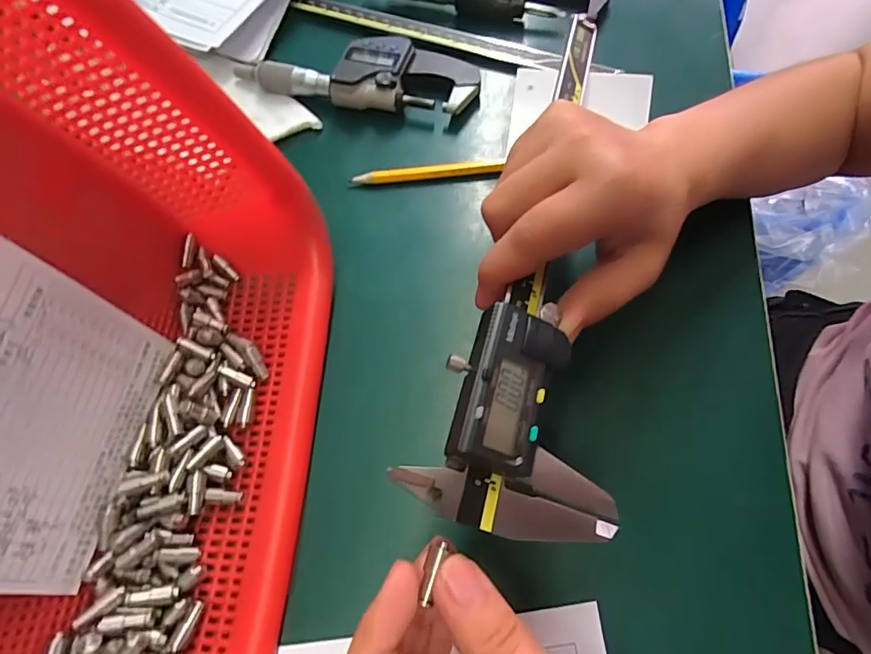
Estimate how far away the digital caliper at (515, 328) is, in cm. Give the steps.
Opposite edges: (574, 17), (597, 543)
Physical span ≈ 23.5 cm
Span in pixels = sqrt((597 - 574)^2 + (543 - 17)^2) = 527 px
Focal length ≈ 490 px
Distance = focal length * physical span / span in pixels = 490 * 23.5 / 527 = 21.9 cm
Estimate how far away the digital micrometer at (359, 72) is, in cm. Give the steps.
Opposite edges: (236, 64), (480, 81)
Physical span ≈ 16.4 cm
Span in pixels = sqrt((480 - 236)^2 + (81 - 64)^2) = 245 px
Distance = focal length * physical span / span in pixels = 490 * 16.4 / 245 = 32.8 cm
